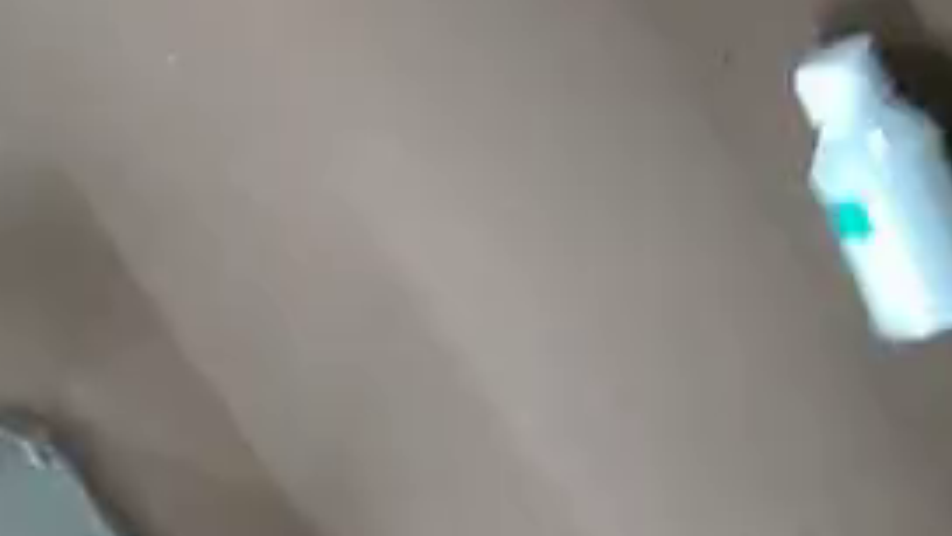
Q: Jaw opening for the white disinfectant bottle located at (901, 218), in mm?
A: 43 mm
